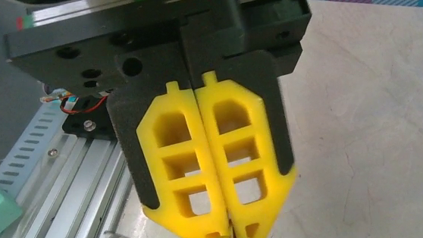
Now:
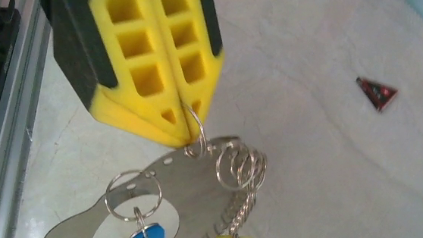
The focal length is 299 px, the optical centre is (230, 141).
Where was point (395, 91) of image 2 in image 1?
out of view
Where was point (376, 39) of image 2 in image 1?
out of view
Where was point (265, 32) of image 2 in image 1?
[398, 72]
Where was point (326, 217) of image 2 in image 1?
out of view
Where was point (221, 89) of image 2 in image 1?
[332, 134]
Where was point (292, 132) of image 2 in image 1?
[413, 201]
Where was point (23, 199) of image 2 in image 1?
[124, 214]
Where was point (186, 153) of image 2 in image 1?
moved
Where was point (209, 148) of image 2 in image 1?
moved
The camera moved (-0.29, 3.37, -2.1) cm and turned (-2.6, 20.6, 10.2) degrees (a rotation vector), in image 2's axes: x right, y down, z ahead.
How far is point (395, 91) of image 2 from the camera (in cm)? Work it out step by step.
Match in image 1: out of view, so can't triangulate
Depth by eye ≈ 44.8 cm
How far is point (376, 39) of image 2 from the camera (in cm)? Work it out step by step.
Match in image 1: out of view, so can't triangulate
Depth by eye ≈ 54.7 cm
